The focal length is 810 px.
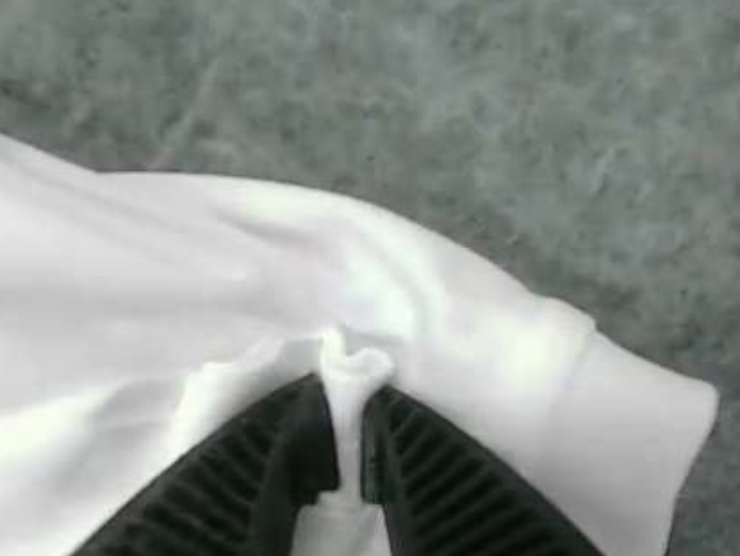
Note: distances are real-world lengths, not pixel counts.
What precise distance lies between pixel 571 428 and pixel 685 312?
0.076 feet

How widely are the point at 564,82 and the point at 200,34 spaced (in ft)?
0.156

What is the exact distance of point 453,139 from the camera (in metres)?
0.108

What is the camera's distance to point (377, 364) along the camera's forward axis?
0.115 meters

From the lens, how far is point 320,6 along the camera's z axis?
0.104m

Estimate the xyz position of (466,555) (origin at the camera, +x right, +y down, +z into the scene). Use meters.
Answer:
(0.011, 0.032, 0.092)

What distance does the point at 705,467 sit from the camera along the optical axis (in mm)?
120

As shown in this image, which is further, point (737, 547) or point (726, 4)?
point (737, 547)

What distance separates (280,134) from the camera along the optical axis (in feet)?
0.357

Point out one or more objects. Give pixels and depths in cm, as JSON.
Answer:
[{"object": "white shirt", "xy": [188, 323], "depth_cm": 11.4}]

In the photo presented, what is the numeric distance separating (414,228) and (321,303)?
0.055ft

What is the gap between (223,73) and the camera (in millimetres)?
107

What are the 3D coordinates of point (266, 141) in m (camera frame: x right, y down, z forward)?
(-0.014, -0.018, 0.109)

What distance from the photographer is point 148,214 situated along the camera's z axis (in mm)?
110

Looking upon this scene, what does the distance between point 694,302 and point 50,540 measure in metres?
0.101

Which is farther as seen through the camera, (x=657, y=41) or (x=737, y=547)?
(x=737, y=547)

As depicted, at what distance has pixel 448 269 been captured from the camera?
0.111 m
